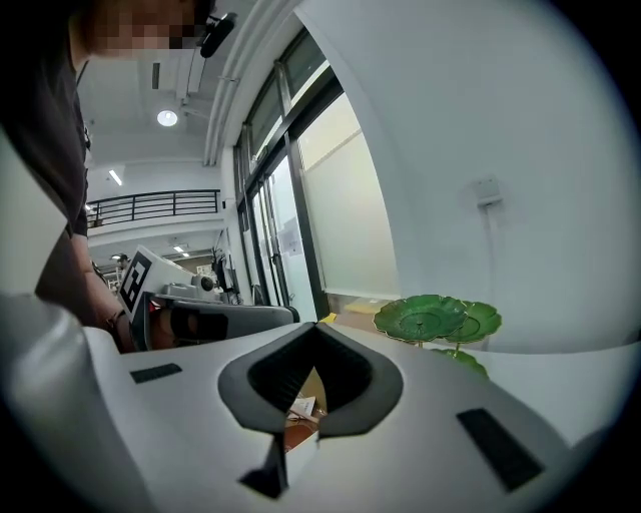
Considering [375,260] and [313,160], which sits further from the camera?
[313,160]

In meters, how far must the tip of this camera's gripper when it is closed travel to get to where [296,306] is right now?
2.022

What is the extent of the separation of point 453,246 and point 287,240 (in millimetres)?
1689

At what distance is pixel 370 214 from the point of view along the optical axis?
1.016m

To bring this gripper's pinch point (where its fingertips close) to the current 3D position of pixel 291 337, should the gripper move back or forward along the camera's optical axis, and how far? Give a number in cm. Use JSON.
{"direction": "back", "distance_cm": 2.1}

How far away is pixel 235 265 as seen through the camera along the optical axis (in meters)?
3.342

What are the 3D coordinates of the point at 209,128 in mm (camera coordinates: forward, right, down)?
(2750, -2740, -3148)

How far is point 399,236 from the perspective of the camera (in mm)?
556

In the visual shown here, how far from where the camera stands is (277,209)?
78.38 inches

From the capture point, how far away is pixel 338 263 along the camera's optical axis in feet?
4.349

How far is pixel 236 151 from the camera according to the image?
11.472ft

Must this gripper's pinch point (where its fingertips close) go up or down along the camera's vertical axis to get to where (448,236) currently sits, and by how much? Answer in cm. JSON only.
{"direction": "up", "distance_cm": 10.1}

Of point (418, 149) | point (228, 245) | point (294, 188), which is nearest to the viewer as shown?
point (418, 149)

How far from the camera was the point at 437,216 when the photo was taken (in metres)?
0.447

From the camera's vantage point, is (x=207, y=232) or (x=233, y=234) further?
(x=207, y=232)

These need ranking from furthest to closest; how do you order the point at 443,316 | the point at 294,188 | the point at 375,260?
the point at 294,188 → the point at 375,260 → the point at 443,316

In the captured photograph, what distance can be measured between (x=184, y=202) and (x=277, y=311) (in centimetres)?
526.7

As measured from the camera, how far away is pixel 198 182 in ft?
12.212

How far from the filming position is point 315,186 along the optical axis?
55.25 inches

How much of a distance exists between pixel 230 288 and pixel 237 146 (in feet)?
12.512

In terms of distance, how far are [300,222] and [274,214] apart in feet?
2.507

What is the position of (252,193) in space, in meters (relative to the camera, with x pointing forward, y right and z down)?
(2.647, -1.202, -1.082)

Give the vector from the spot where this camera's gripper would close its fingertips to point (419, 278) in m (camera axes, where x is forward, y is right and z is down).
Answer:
(0.408, 0.406, 0.053)

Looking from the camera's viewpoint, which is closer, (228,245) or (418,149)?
(418,149)

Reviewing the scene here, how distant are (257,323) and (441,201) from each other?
62.5cm

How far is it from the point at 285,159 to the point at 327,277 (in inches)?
58.17

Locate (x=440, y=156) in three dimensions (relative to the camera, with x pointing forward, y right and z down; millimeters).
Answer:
(394, 440, -334)
